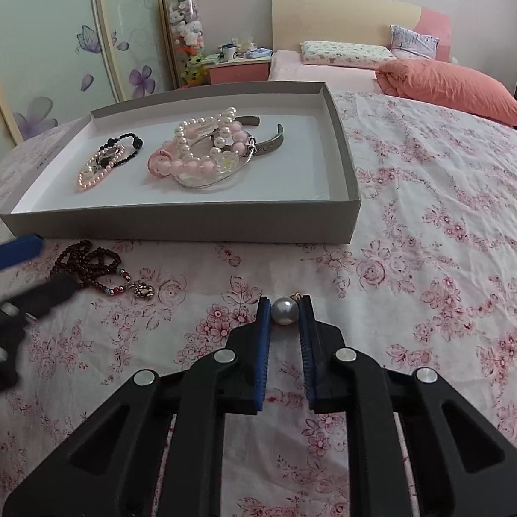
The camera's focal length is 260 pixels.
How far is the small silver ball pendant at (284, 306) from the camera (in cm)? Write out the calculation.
Actual size ≈ 1.3 cm
Edge pixels: (284, 297), (284, 325)
Size in the image = 325 − 297 = 28 px
Distance from the camera = focal length × actual size ÷ size in the image = 260 × 1.3 ÷ 28 = 12.1 cm
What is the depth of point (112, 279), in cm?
13.9
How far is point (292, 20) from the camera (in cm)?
147.4
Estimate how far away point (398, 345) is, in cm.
11.4
